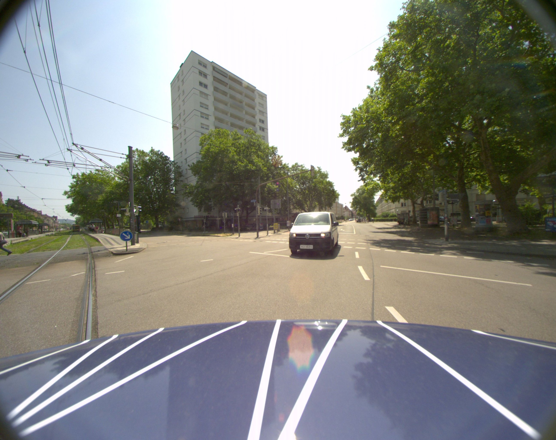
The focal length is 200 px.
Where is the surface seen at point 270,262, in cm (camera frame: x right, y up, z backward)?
(-36, -161, -791)

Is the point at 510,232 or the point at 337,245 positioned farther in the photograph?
the point at 510,232

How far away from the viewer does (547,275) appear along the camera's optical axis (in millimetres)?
5827

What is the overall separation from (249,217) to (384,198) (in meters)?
36.6

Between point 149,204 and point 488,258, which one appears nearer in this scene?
point 488,258

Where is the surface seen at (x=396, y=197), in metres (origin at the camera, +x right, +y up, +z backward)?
(25.06, 5.22, -41.84)

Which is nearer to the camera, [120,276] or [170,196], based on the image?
[120,276]

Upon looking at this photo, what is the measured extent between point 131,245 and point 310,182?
157 feet

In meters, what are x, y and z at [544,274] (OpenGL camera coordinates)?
(7.98, -1.57, -5.87)

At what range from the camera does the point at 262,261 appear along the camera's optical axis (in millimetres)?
8087

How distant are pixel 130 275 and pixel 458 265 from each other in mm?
11677

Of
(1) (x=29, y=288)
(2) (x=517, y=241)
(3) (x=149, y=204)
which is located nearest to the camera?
(1) (x=29, y=288)

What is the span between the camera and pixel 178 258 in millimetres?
9564

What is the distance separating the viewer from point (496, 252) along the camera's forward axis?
30.1ft

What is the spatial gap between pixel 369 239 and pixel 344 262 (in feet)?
34.1

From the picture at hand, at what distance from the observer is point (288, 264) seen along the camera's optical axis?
300 inches

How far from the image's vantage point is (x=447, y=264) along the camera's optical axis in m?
7.26

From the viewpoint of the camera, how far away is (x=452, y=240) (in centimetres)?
1455

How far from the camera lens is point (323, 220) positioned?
9.79 meters

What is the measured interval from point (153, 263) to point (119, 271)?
129 cm

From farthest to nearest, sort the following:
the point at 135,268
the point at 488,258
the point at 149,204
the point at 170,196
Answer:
the point at 170,196 → the point at 149,204 → the point at 488,258 → the point at 135,268

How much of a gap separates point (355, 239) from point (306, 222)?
7.82 metres

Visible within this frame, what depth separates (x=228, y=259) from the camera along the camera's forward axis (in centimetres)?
879
